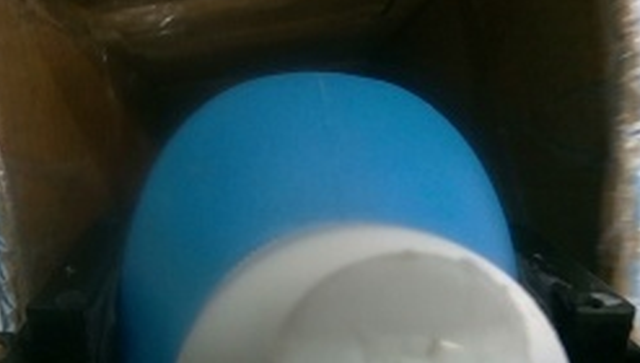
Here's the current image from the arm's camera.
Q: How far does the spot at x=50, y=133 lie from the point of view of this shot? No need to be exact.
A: approx. 0.10 m
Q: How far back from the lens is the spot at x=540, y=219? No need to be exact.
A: approx. 0.09 m
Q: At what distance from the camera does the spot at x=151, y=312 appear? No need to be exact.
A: approx. 0.08 m
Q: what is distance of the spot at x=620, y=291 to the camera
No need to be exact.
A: approx. 0.08 m
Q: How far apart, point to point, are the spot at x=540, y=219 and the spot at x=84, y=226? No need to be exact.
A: approx. 0.08 m
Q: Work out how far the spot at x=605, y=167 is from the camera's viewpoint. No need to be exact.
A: approx. 0.10 m
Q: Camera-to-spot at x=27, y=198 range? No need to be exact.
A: approx. 0.09 m
